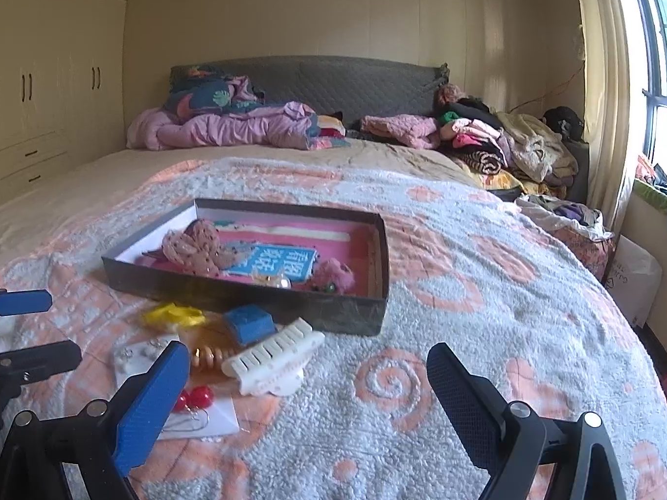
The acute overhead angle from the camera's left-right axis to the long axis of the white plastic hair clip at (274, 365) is 43°.
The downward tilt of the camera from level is 28°.
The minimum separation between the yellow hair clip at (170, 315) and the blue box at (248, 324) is 19 millimetres.
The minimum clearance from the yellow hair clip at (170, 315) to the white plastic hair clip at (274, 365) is 52 millimetres.
